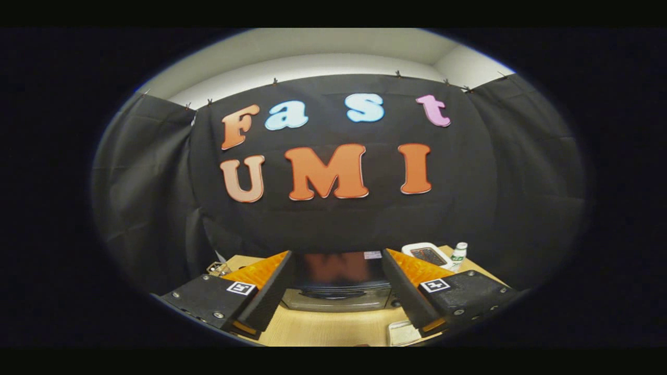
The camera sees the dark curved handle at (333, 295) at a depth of 33 cm.
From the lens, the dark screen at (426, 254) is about 53 cm away.
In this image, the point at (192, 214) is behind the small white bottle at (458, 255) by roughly 38 cm.
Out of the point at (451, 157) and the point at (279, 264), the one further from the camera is the point at (451, 157).
